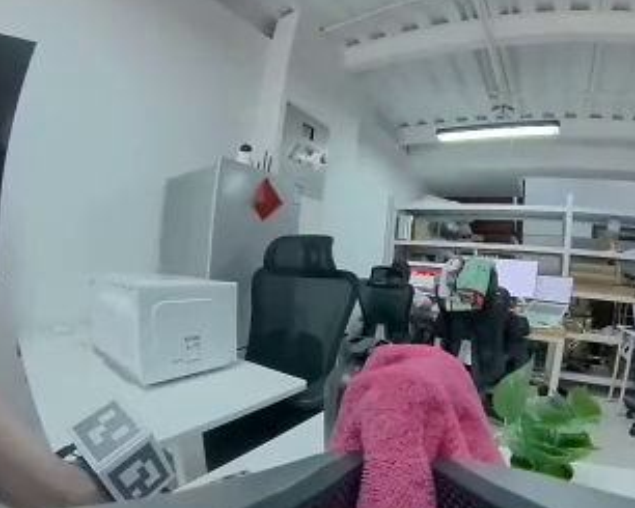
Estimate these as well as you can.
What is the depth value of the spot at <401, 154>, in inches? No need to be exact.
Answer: Its depth is about 147in.
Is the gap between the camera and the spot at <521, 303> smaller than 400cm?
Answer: Yes
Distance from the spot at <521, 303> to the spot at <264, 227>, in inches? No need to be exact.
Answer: About 84in.
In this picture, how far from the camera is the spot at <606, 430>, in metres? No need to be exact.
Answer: About 1.40m.
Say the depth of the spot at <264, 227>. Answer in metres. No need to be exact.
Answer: Depth: 1.55m.
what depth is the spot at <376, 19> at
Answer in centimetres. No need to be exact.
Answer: Roughly 208cm.
